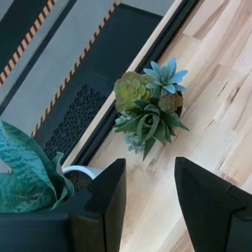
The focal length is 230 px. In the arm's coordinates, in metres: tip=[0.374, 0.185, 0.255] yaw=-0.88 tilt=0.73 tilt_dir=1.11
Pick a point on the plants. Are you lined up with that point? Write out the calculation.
Plants: at (149, 105)
Where the gripper would land if it went straight down: (196, 190)
Gap right in the picture ≈ -0.039 m
Gap up in the picture ≈ 0.099 m
Picture right, in the arm's axes = (cos(yaw), sin(yaw)) = (cos(-0.88), sin(-0.88)) = (0.637, -0.771)
Picture up, in the arm's axes = (-sin(yaw), cos(yaw)) = (0.771, 0.637)
Move = gap right × picture right + gap up × picture up = -0.039 × (0.637, -0.771) + 0.099 × (0.771, 0.637) = (0.051, 0.093) m
Goal = tip + move = (0.374, 0.185) + (0.051, 0.093) = (0.425, 0.278) m
Length of the move = √(0.051² + 0.093²) = 0.106 m
Lined up (within 0.02 m)? 0.106 ≥ 0.02, so no
